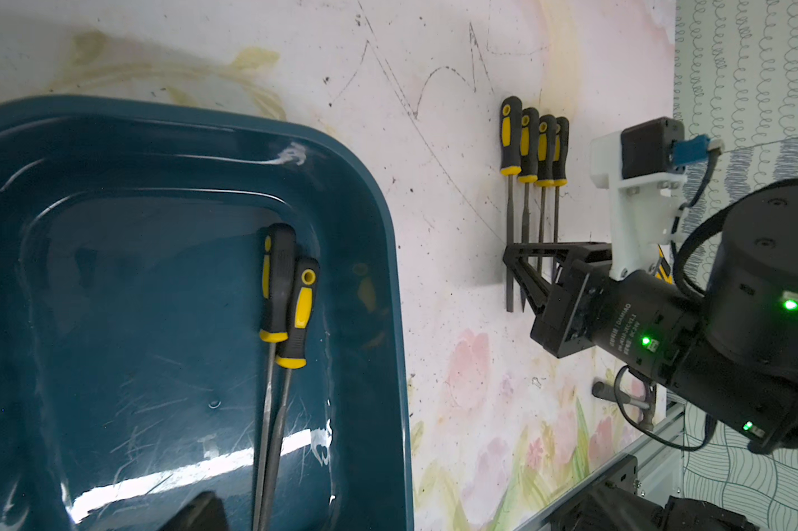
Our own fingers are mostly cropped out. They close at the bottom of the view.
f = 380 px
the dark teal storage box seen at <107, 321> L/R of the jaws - left
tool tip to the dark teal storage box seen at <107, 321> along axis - 9.0cm
